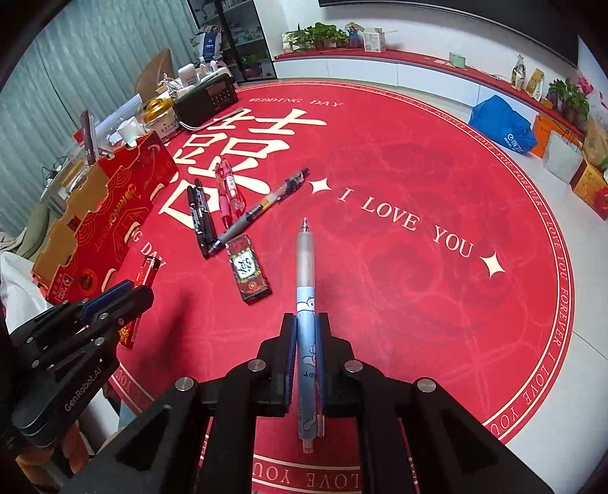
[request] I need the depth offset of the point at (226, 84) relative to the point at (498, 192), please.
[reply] 223 millimeters.
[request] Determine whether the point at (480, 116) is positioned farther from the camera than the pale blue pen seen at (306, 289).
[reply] Yep.
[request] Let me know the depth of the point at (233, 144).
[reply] 340 millimeters.
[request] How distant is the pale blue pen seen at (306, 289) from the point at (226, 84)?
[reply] 559 millimeters.
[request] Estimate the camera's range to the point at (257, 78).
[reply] 1770 millimeters.
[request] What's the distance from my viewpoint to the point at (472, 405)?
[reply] 112 millimeters.
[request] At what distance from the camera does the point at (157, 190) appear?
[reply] 307 millimeters.
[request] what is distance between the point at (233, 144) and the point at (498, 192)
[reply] 391 millimeters.
